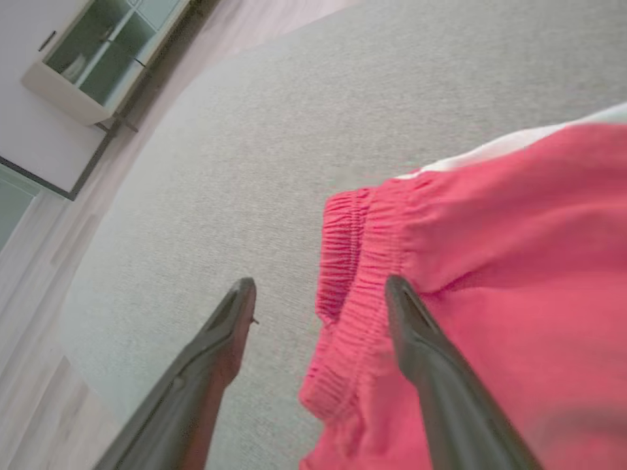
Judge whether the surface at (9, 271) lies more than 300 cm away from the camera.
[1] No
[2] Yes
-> [1] No
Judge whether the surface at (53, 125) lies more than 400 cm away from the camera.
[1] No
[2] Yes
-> [1] No
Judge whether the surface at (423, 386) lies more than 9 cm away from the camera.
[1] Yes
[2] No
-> [2] No
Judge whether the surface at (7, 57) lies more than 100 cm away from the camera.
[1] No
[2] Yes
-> [2] Yes
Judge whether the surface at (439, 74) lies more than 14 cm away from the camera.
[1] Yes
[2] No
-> [1] Yes
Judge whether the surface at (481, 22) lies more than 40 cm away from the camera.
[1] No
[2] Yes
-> [1] No
